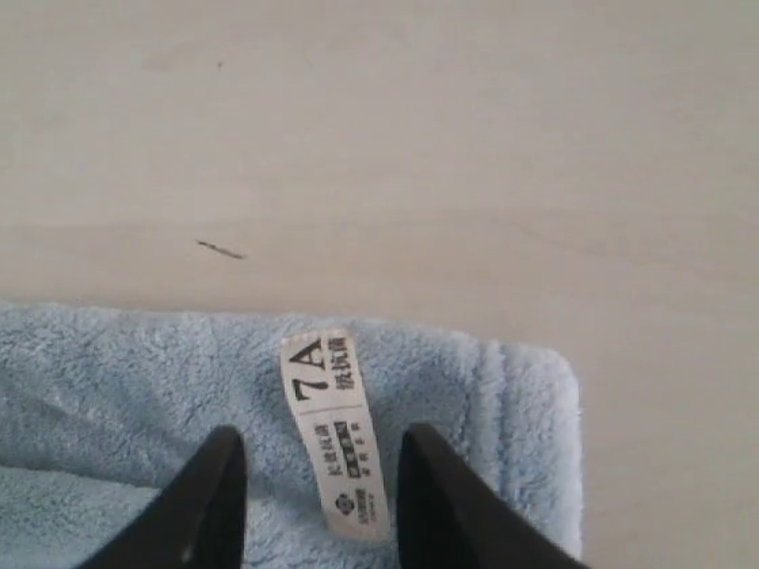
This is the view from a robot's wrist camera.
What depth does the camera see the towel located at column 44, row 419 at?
21.8 centimetres

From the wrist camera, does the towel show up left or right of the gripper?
left

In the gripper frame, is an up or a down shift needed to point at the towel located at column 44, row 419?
down

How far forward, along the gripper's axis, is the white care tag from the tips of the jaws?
5.4 centimetres

